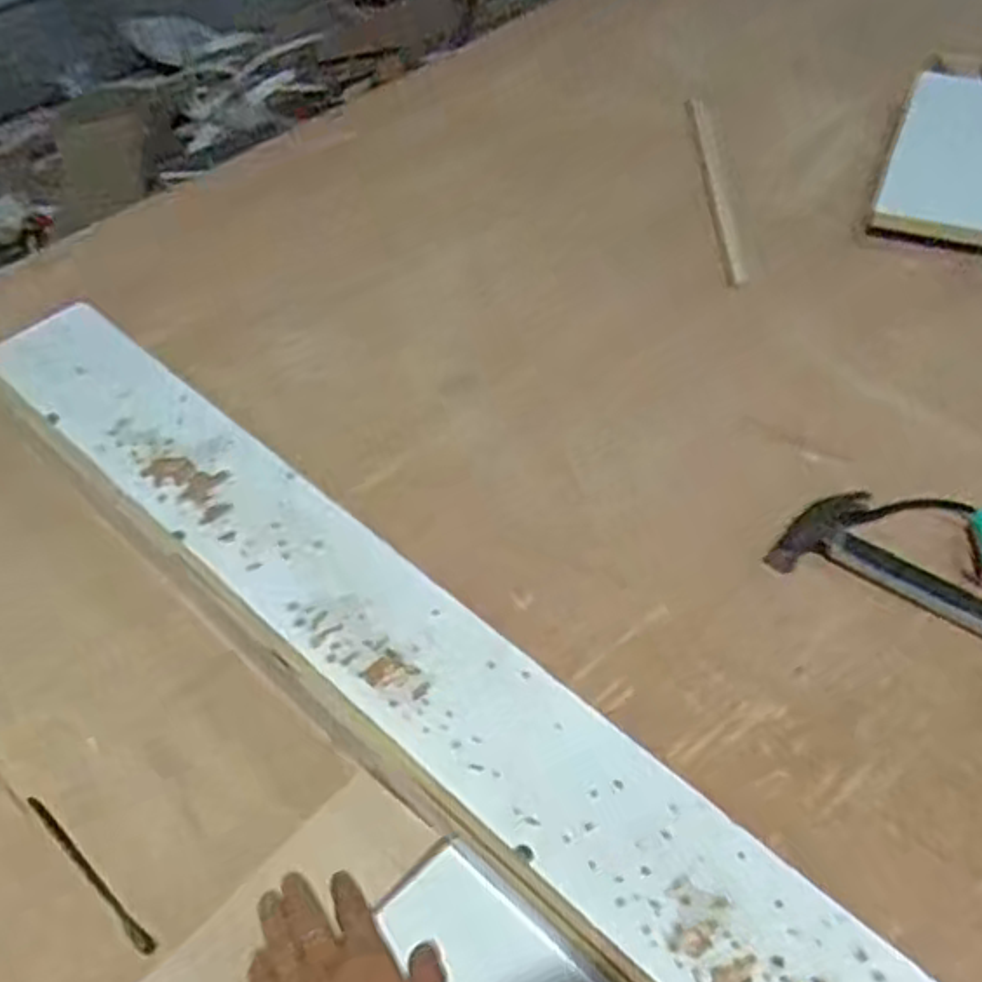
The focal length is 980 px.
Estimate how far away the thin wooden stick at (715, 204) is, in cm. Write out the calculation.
Edges: (696, 98), (740, 286)
Actual size: about 23.3 cm
Size in the image = sqrt((740 - 696)^2 + (286 - 98)^2) = 193 px
Distance = focal length * actual size / size in the image = 980 * 23.3 / 193 = 118.3 cm
